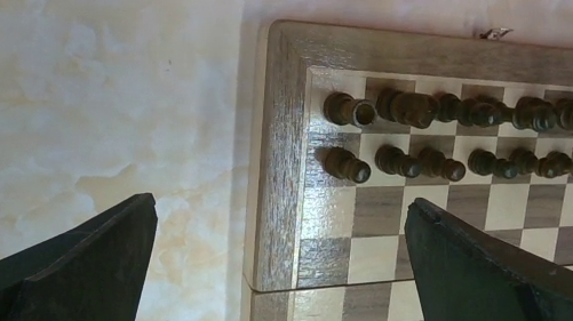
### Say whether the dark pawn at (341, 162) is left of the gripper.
No.

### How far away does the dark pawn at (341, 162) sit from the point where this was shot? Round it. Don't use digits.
Twenty-three centimetres.

